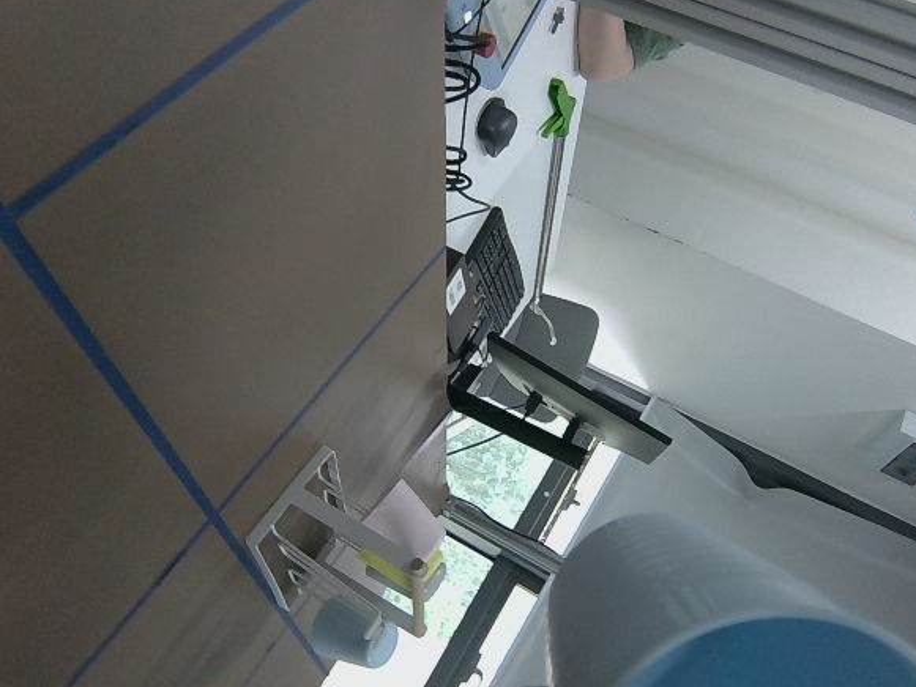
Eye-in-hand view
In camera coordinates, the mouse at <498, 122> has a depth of 107 cm.
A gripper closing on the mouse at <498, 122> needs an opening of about 6 cm.
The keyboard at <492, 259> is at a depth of 135 cm.
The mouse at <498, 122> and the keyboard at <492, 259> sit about 33 cm from each other.
